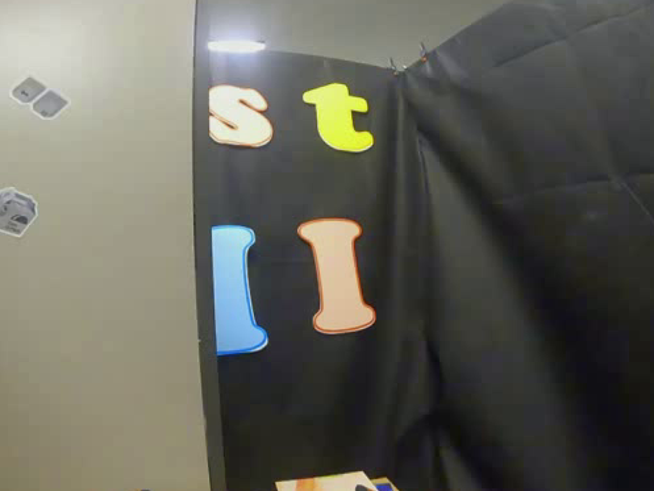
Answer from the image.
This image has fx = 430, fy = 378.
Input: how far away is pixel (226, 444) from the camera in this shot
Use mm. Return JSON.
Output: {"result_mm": 826}
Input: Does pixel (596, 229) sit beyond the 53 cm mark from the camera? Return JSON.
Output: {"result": true}
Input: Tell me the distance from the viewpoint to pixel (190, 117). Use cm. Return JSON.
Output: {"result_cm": 38.5}
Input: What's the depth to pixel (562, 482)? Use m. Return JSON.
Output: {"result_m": 0.648}
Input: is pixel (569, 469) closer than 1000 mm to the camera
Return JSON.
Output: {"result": true}
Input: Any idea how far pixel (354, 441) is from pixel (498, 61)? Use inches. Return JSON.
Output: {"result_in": 47.0}
